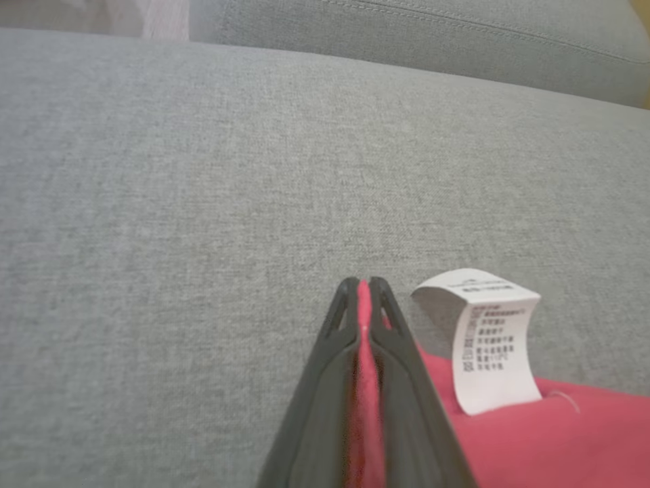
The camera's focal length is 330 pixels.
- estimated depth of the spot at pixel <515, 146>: 0.164 metres
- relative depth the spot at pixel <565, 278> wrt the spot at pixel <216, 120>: -0.024 metres
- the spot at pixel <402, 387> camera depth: 0.066 metres
